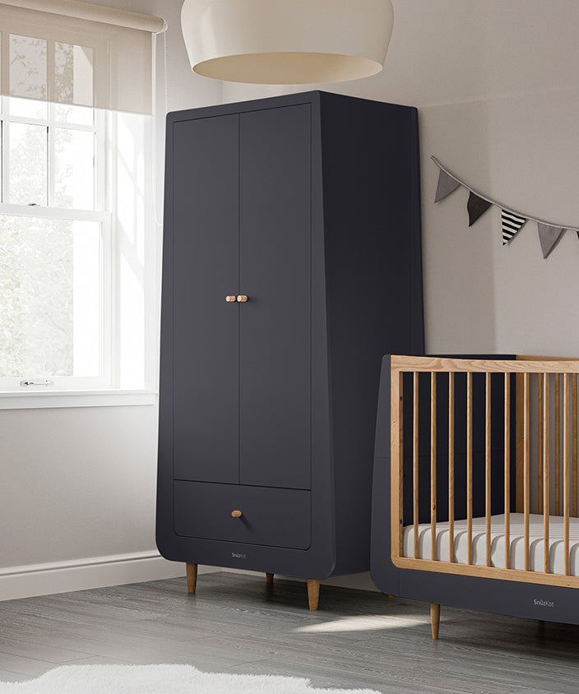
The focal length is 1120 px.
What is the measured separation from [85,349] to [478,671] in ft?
6.54

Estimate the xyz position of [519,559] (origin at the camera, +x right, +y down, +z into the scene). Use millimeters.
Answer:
(606, 560, 2957)

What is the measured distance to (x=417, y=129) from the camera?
390 centimetres

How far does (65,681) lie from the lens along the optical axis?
2.71 meters

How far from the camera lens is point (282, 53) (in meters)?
2.29

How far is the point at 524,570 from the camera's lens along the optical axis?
294 cm

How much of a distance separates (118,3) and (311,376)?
1.65 m

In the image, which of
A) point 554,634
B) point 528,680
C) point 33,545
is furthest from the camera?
point 33,545

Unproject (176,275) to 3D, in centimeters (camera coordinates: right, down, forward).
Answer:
(-40, -25, 394)

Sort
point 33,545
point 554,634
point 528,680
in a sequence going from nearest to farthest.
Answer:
point 528,680
point 554,634
point 33,545

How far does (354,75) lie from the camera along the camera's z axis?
225 centimetres

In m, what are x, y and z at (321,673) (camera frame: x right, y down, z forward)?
(0.08, 0.82, 2.82)

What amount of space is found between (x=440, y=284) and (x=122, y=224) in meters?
1.26

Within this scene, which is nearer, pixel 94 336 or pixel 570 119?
pixel 570 119

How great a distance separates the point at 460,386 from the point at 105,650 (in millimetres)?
1352

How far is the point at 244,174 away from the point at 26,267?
0.88 meters

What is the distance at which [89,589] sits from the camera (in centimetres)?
401

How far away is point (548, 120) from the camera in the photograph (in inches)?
140

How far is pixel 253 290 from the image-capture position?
3732 millimetres

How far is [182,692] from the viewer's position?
2.61m

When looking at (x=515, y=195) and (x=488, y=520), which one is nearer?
(x=488, y=520)

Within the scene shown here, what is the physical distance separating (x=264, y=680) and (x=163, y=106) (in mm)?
2422
